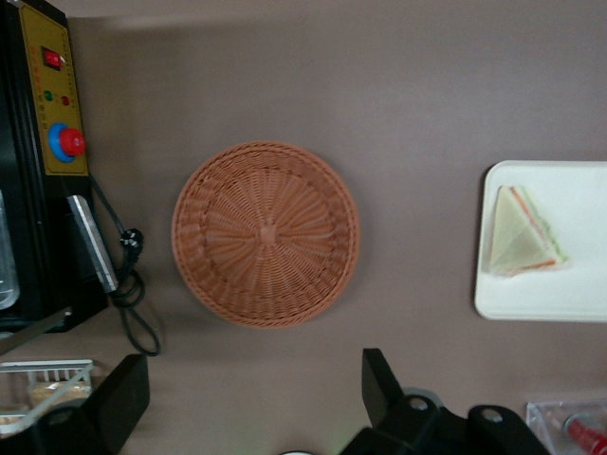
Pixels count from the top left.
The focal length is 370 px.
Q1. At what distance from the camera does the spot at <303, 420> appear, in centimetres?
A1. Roughly 67.2 cm from the viewpoint.

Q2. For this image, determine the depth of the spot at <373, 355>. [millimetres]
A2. Maybe 138 mm.

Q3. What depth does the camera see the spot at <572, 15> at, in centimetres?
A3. Depth: 56.3 cm.

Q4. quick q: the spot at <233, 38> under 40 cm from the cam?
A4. No.

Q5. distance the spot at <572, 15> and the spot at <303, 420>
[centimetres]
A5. Just about 80.0 cm.

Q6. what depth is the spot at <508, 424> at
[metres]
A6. Maybe 0.093 m.

